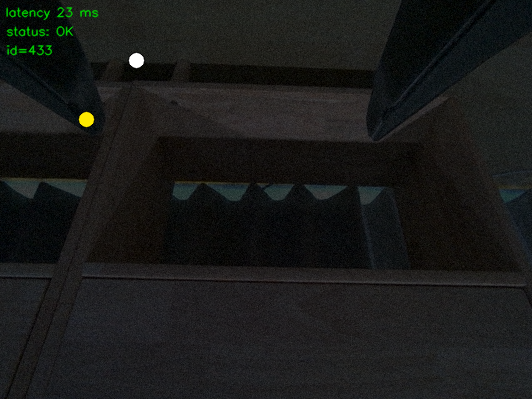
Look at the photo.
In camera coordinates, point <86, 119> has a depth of 9.4 cm.
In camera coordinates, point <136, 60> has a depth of 75.8 cm.
